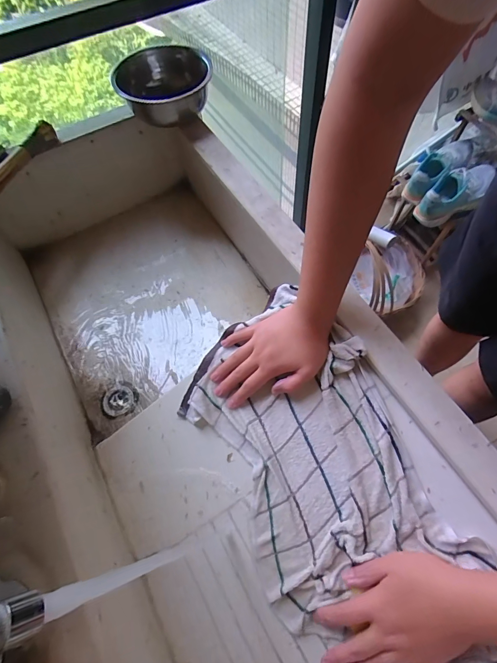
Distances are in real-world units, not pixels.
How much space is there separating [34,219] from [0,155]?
12.6cm

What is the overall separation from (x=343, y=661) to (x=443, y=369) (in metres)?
0.814

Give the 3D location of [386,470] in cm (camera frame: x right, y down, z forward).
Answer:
(17.0, 17.2, 41.4)

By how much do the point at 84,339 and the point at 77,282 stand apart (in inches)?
6.29

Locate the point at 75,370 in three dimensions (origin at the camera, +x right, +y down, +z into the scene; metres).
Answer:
(-0.338, 0.079, 0.682)

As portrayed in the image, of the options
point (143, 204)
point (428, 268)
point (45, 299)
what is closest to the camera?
point (45, 299)

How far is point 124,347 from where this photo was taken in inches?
27.90

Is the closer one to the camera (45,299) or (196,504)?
(196,504)

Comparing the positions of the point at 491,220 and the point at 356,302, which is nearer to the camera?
the point at 356,302

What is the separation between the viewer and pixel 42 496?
1.282ft

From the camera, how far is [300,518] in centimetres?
44.6

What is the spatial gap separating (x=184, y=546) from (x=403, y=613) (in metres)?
0.289

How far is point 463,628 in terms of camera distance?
0.326 metres

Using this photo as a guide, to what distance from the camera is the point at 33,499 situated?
1.276 feet

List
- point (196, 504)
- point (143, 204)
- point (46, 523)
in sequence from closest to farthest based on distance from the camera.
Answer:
point (46, 523) → point (196, 504) → point (143, 204)

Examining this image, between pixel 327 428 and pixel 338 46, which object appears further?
pixel 338 46

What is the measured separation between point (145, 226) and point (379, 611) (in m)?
0.842

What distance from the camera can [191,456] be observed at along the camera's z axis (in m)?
0.525

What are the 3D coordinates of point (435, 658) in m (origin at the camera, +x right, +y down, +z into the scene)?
(0.191, 0.334, 0.341)

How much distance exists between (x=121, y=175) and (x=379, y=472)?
31.19 inches

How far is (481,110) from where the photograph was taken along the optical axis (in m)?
1.062

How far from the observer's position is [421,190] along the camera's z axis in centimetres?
109.3

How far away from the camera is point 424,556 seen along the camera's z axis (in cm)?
37.1
